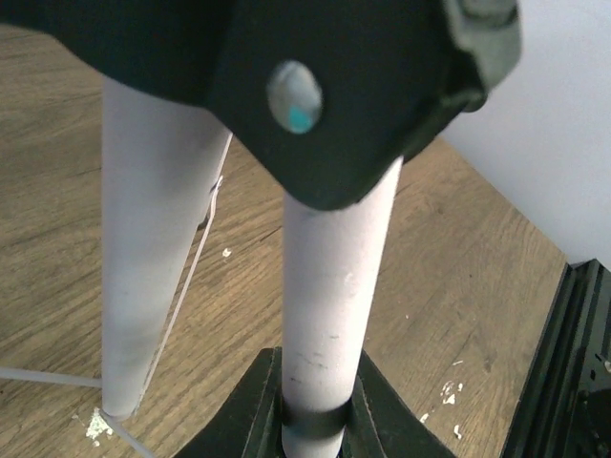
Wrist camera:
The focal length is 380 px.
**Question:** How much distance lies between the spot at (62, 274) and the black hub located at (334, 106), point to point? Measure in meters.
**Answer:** 0.306 m.

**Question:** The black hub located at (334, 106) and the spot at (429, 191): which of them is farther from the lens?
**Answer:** The spot at (429, 191).

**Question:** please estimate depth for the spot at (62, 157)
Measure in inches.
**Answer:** 13.0 in.

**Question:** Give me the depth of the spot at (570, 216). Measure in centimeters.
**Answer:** 61.6 cm.

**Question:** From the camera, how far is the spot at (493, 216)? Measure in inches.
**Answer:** 22.4 in.

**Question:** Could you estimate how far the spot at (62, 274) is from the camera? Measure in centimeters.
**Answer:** 27.7 cm.

